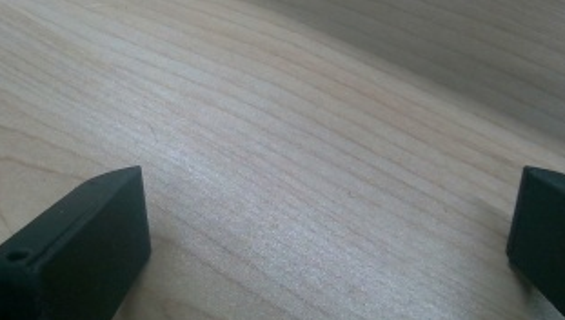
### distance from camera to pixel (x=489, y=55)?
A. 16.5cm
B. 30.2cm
A.

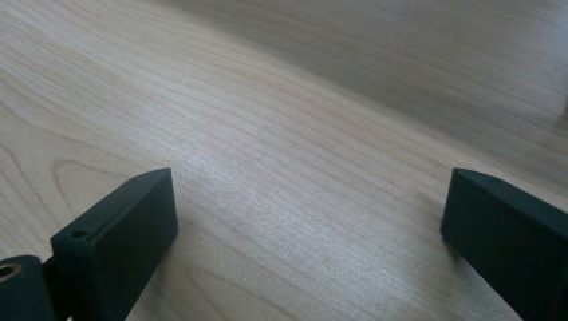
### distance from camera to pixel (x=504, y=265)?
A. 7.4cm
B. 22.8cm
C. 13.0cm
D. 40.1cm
A.

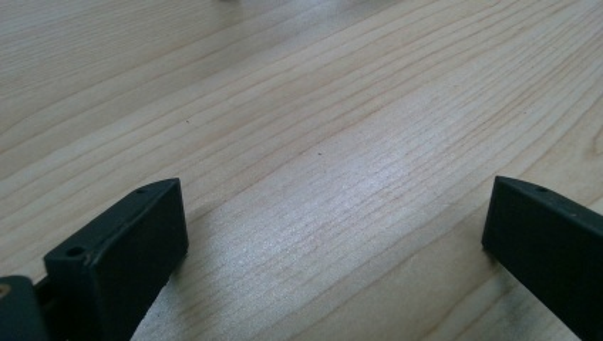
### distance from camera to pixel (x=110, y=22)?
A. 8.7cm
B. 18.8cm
B.

